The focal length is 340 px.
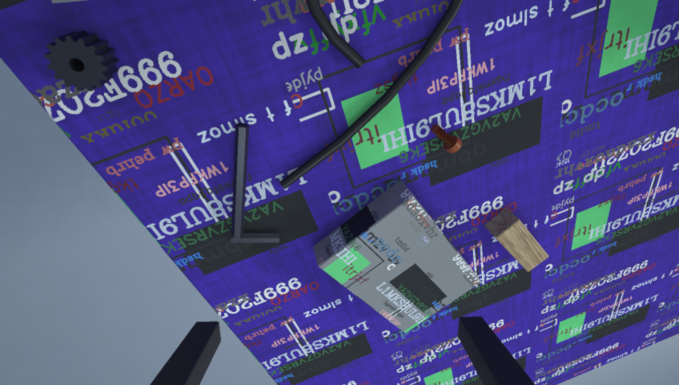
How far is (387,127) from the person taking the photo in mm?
226

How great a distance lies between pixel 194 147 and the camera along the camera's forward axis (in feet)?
0.666

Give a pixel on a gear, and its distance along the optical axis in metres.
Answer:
(88, 53), 0.151 metres

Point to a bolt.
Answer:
(447,139)

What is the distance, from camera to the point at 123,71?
0.571 feet

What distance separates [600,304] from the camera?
0.425 m

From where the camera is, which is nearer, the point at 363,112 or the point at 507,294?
the point at 363,112

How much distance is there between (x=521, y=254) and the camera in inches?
11.91

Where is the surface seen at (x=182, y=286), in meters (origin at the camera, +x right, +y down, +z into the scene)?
(-0.515, 0.308, 1.119)

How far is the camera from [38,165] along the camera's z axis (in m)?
0.822

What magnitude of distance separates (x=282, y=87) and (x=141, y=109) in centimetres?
7.7

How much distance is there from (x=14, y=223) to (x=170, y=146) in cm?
101.3

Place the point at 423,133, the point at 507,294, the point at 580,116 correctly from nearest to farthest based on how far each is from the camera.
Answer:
the point at 423,133
the point at 580,116
the point at 507,294

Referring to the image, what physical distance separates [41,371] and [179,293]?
22.27 inches

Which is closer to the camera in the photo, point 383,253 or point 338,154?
point 338,154

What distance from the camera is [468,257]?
0.316 metres

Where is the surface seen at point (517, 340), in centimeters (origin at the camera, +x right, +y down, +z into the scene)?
(22.1, 18.3, 42.4)

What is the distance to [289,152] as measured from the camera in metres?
0.219

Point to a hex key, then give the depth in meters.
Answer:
(241,192), 0.218 meters

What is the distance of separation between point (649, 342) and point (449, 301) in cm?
46.0

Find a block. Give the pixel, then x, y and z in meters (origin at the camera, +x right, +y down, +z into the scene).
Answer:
[516, 239], at (0.150, 0.040, 0.290)

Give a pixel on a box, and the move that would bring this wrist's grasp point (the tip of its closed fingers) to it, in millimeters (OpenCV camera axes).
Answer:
(396, 259), offset (44, -3, 125)
